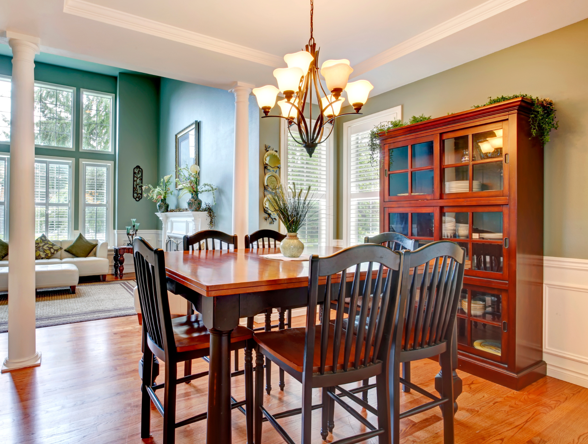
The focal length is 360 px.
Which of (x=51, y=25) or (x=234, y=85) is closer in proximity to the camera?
(x=51, y=25)

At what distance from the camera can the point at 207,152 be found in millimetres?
5357

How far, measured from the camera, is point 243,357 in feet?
9.66

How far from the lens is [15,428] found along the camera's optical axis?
6.12 ft

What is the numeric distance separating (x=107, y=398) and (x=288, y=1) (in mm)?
2864

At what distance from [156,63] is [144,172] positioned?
4649mm

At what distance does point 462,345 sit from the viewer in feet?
9.05

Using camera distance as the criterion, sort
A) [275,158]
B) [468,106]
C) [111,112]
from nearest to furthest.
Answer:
[468,106] → [275,158] → [111,112]

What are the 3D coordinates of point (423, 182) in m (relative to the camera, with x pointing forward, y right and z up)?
(3.05, 1.08, 0.33)

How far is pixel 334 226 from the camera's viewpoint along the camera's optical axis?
4506 millimetres

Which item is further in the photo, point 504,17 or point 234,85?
point 234,85

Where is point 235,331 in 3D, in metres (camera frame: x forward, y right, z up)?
(1.71, -0.28, -0.52)

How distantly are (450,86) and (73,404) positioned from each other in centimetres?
379

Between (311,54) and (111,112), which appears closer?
(311,54)

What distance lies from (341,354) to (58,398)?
6.08 feet

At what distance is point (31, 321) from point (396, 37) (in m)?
3.65

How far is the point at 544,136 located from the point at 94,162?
7.39 metres

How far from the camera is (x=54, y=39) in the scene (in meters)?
2.77

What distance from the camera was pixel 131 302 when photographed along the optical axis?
4744mm

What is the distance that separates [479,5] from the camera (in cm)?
255

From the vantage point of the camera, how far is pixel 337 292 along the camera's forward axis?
1825mm

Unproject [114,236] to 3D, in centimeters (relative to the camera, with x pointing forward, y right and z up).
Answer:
(730, -366, -30)

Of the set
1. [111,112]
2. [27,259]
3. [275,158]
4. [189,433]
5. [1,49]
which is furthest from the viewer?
[111,112]
